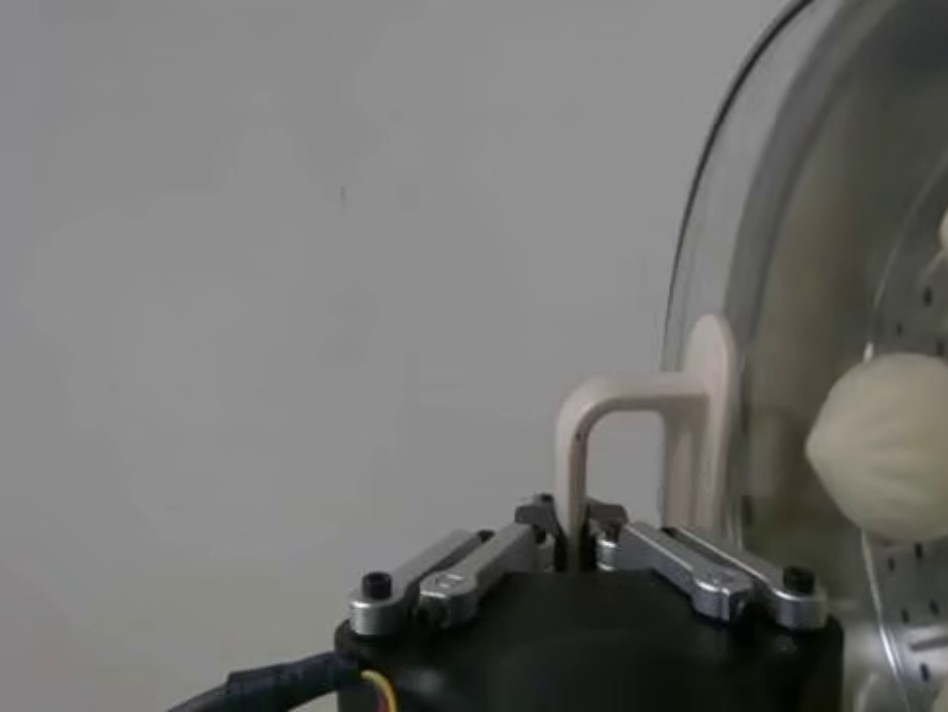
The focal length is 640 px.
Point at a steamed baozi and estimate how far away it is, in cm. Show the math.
Pixel: (896, 442)
Opposite edges: (895, 355), (895, 540)
Apparent size = 540 - 355 = 185 px
Actual size ~ 7.2 cm
Depth = focal length * actual size / apparent size = 640 * 7.2 / 185 = 24.9 cm
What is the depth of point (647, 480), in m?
0.479
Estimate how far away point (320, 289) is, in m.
0.472
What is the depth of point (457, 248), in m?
0.464
